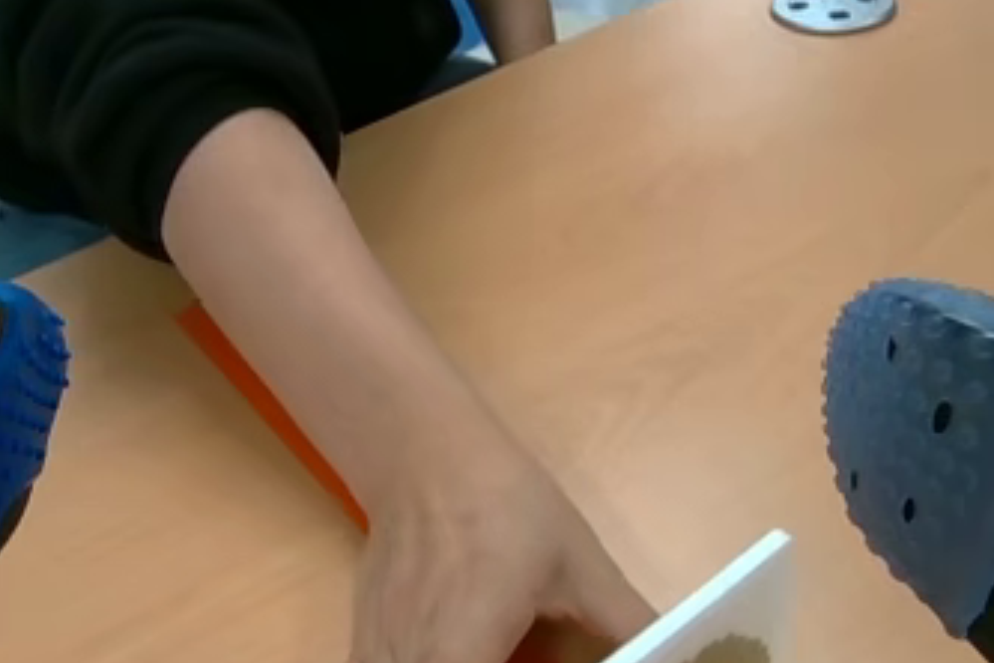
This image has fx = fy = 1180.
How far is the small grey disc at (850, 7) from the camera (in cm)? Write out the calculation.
True size ≈ 7.7 cm
Opposite edges: (771, 7), (896, 7)
Apparent size = 896 - 771 = 125 px
Distance = focal length × true size / apparent size = 1180 × 7.7 / 125 = 72.7 cm
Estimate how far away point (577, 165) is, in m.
0.66
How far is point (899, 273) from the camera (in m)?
0.54
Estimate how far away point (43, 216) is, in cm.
86.1
